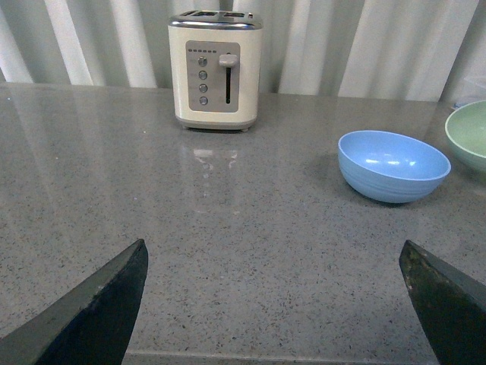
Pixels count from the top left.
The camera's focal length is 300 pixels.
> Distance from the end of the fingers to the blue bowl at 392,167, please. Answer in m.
about 0.391 metres
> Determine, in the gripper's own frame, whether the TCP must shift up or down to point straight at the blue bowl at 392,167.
down
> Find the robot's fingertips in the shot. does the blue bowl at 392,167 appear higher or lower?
higher
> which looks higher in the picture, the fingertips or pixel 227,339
the fingertips
